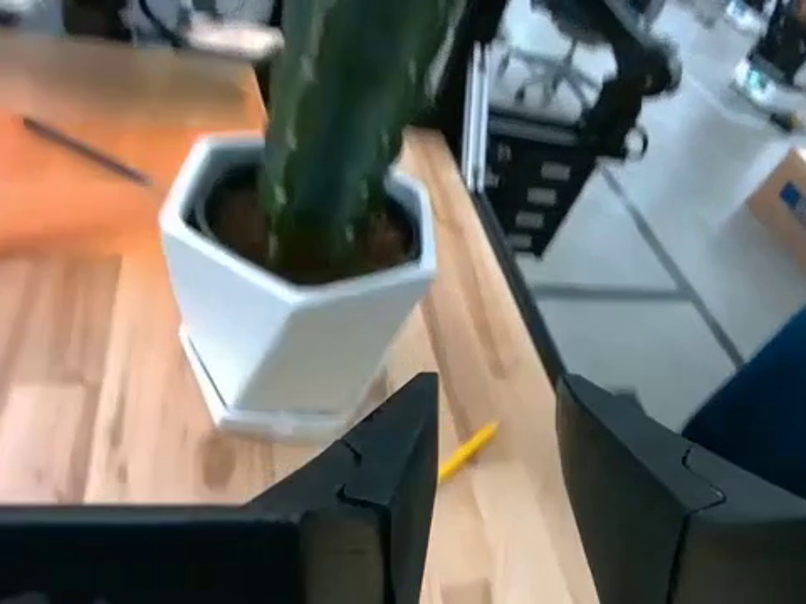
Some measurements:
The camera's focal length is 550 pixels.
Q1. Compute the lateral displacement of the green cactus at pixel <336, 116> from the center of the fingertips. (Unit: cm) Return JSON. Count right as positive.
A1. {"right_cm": -6.0}

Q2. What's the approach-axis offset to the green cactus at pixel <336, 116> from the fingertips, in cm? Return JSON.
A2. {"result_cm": 14.0}

